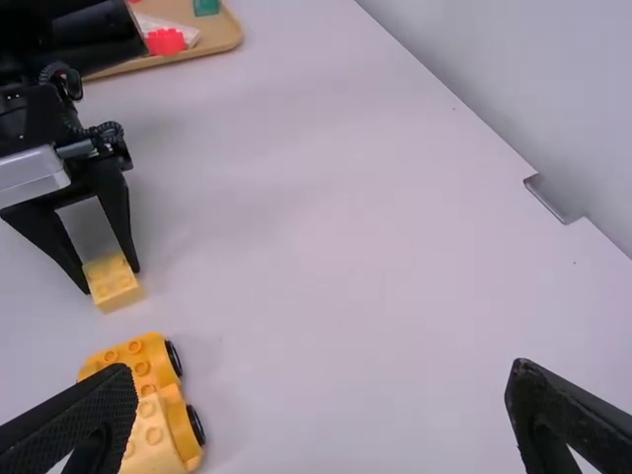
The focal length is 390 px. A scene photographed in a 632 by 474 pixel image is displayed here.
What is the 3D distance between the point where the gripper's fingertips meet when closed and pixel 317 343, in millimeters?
211

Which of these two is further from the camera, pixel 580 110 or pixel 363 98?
pixel 363 98

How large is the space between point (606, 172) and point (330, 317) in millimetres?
322

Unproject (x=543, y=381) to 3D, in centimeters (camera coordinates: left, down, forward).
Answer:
(-4.7, 2.9, 7.9)

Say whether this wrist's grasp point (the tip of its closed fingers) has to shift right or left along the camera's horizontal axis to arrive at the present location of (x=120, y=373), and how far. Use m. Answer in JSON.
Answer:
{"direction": "left", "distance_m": 0.046}

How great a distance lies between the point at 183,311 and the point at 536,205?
0.363 meters

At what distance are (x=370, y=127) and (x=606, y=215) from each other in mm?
268

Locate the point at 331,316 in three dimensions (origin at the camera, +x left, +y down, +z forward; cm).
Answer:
(-1.1, 6.1, 31.4)

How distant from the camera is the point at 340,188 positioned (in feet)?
1.273

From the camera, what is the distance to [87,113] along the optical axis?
1.342 feet

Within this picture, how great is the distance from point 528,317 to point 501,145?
0.217 m

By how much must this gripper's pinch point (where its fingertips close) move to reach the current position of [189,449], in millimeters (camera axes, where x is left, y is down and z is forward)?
(77, 90, 135)

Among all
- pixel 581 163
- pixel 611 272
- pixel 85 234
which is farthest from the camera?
pixel 581 163

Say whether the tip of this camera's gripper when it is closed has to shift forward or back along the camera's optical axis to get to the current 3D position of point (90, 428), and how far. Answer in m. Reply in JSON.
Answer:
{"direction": "back", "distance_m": 0.018}

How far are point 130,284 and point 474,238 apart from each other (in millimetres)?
305

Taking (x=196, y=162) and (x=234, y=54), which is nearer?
(x=196, y=162)

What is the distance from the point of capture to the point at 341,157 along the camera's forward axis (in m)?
0.411

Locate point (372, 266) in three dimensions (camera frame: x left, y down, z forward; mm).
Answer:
(-49, 22, 343)

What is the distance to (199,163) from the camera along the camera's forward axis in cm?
38.7

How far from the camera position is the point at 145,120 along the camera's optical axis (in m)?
0.412

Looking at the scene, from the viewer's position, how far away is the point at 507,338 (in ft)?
1.048

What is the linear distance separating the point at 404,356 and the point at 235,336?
0.433ft

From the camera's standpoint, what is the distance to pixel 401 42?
1.887ft

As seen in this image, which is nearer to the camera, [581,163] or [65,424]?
[65,424]

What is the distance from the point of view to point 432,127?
0.454m

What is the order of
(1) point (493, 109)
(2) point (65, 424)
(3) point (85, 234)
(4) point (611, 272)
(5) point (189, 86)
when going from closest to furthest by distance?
(2) point (65, 424) < (3) point (85, 234) < (4) point (611, 272) < (5) point (189, 86) < (1) point (493, 109)

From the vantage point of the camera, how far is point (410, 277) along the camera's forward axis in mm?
341
